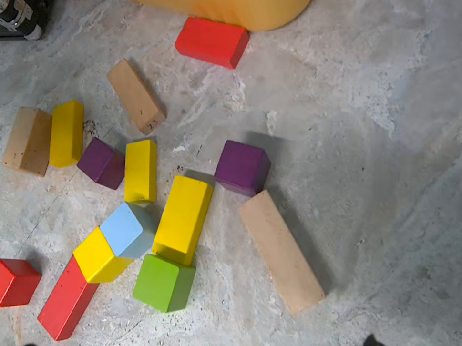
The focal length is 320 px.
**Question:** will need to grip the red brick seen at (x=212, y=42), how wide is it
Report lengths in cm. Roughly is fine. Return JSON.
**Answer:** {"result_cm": 3}

